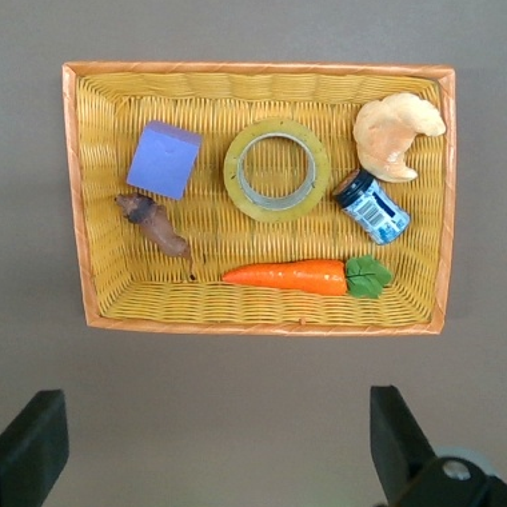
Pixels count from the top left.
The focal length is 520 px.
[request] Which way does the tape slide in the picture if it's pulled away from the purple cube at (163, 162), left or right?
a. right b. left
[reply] a
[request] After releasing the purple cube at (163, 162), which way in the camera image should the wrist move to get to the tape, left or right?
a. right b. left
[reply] a
